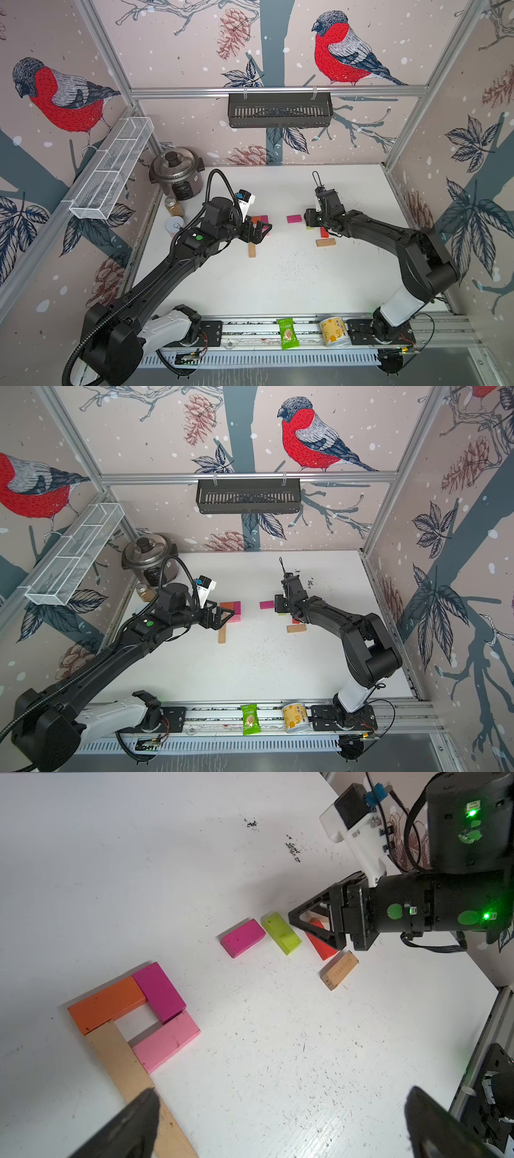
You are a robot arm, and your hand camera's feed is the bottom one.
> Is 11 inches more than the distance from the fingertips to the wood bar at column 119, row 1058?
Yes
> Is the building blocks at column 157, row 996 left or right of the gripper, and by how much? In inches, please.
Left 5.2 inches
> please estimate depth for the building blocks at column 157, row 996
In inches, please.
10.7 inches
